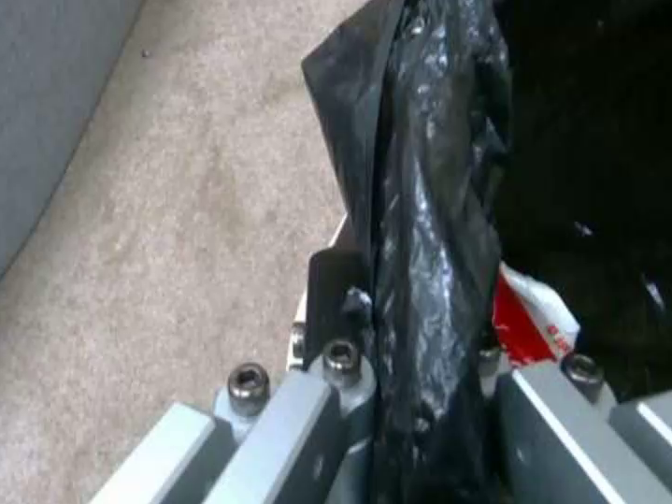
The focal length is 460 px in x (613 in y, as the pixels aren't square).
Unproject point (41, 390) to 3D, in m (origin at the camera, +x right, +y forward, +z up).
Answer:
(-0.292, 0.438, -0.103)

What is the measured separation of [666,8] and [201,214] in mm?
440

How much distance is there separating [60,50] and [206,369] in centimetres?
32.9

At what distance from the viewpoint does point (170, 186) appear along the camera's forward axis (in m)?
0.534

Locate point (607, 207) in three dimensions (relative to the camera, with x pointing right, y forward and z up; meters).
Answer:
(0.147, 0.252, 0.018)

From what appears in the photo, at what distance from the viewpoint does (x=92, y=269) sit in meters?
0.494

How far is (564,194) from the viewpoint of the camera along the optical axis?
25.4 cm

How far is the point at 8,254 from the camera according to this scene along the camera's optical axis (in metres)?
0.496

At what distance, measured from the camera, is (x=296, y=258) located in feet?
1.594

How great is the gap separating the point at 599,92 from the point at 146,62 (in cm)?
58.1

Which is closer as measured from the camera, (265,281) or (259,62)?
(265,281)

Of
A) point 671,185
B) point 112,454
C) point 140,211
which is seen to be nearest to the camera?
point 671,185

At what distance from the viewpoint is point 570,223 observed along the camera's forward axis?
0.863 ft

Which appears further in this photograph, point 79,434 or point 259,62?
point 259,62

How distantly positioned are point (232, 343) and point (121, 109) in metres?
0.306

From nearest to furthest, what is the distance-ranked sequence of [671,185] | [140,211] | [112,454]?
[671,185]
[112,454]
[140,211]

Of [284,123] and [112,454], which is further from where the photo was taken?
[284,123]

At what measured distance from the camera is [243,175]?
533 mm

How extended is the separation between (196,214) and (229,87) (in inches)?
5.87

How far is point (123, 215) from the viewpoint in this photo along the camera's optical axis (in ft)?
1.711

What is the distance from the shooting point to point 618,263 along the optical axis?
26.3cm

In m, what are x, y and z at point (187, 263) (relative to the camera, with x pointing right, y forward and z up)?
(-0.163, 0.494, -0.009)

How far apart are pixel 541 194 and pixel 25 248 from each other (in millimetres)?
540
